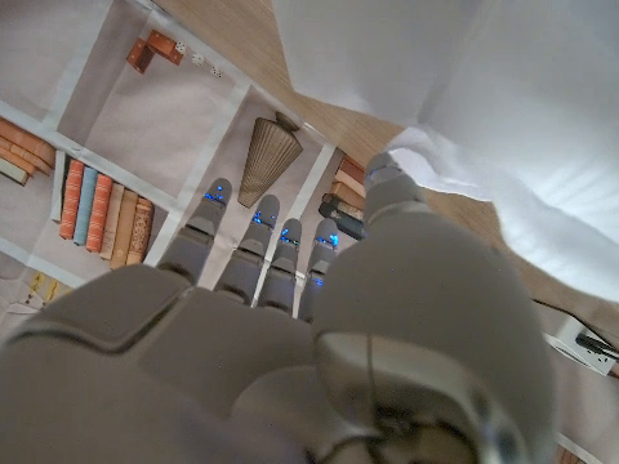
### how far apart point (71, 31) and point (106, 214)
Give it in cm.
22.3 cm or so.

### Let me know the depth of point (292, 179). Give it in cm.
Close to 43.4 cm.

### how far is point (39, 114) from point (217, 161) in real life
Give it in cm.
That's roughly 23.8 cm.

### Say the depth of point (120, 154). Give it in cm.
About 38.4 cm.

### What depth would a depth sensor at the camera report for point (217, 161)? Give it in cm.
I'd estimate 40.9 cm.

### Compute the norm of the vector from point (292, 179) to point (134, 186). Give it in cm.
It's about 22.5 cm.

### I want to know how far point (106, 214) is from the camera. Give it in cm.
Point (106, 214) sits about 38.8 cm away.

